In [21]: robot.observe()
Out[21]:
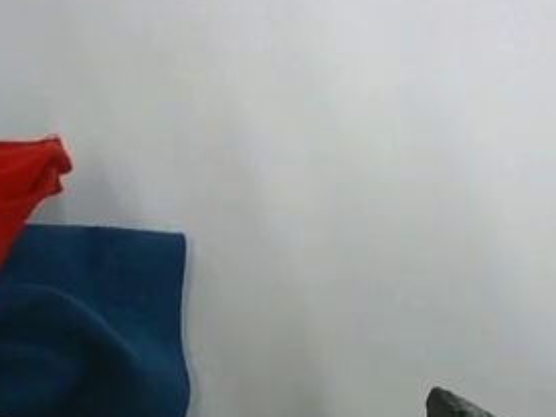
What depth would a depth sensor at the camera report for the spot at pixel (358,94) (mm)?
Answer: It's about 249 mm away.
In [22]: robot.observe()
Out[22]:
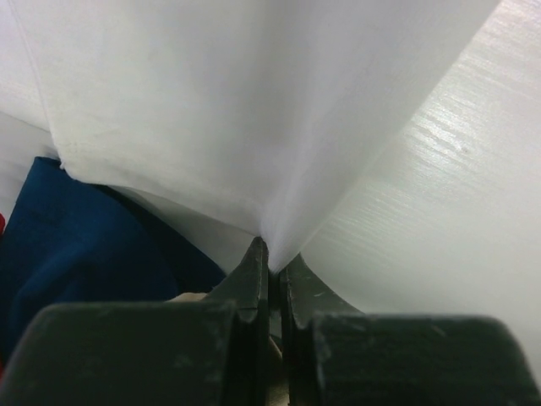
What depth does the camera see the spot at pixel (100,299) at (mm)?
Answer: It's about 148 mm away.
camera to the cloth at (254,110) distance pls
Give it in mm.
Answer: I'd say 121 mm.
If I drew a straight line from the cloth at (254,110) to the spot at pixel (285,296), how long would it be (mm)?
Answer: approx 69 mm
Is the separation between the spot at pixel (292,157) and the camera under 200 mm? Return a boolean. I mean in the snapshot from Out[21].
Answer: false
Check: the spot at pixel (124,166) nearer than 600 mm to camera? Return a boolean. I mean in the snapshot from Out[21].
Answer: true
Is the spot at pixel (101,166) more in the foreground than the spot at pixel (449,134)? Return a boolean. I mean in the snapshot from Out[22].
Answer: false
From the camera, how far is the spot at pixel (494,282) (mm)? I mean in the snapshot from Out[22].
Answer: The camera is 143 mm from the spot at pixel (494,282).
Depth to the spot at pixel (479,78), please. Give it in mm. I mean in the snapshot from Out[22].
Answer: It's 91 mm away.
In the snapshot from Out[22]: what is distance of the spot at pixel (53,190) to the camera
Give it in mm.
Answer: 161 mm, roughly.
